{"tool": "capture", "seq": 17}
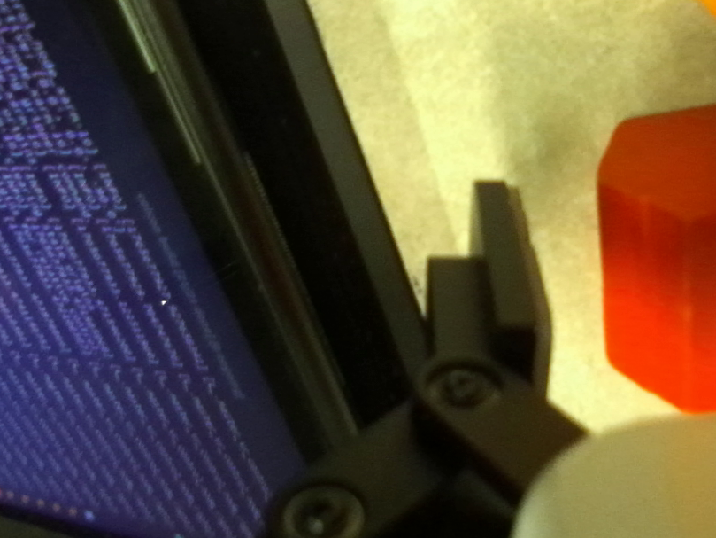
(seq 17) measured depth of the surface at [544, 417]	10.2 cm
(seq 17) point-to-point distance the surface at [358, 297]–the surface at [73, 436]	8.5 cm
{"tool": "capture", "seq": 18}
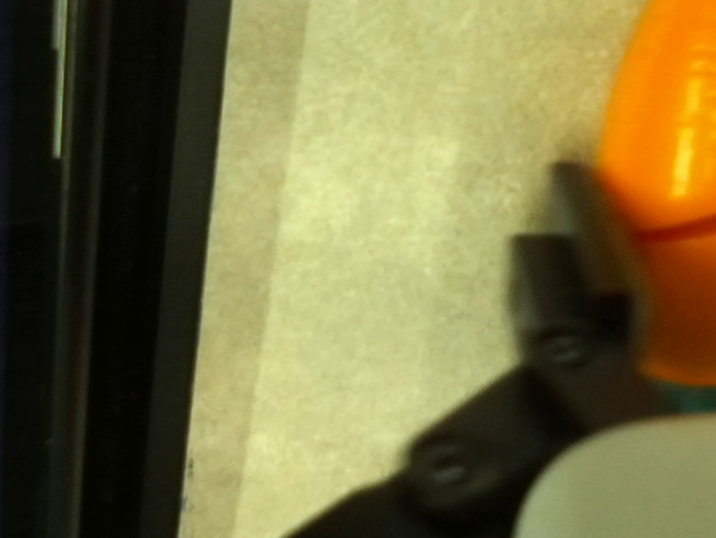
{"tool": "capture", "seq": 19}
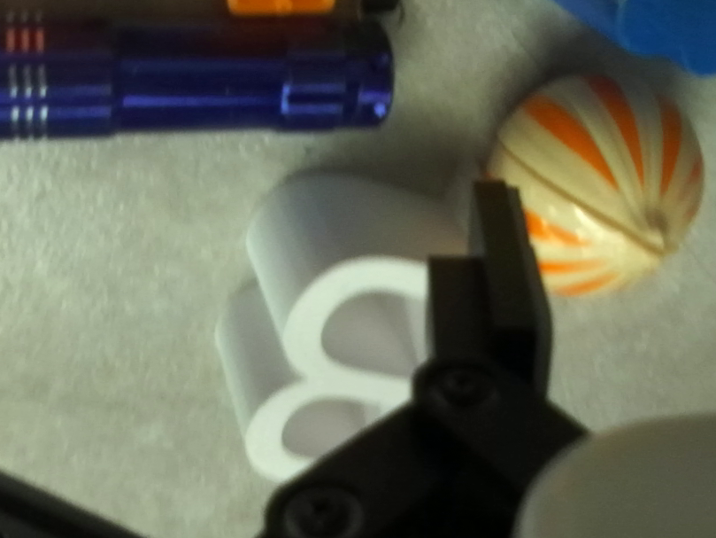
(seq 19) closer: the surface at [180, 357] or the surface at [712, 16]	The surface at [712, 16]
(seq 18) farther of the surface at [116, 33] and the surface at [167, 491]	The surface at [167, 491]
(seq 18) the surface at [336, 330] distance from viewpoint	17.2 cm
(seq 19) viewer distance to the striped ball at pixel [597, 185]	20.7 cm
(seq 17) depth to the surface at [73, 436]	22.8 cm
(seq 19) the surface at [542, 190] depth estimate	21.0 cm
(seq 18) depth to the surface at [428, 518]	10.1 cm
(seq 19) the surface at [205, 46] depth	18.6 cm
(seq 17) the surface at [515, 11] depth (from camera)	15.8 cm
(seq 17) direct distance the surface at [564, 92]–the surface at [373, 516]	9.5 cm
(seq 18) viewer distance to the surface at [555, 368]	11.2 cm
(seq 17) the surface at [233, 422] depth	19.0 cm
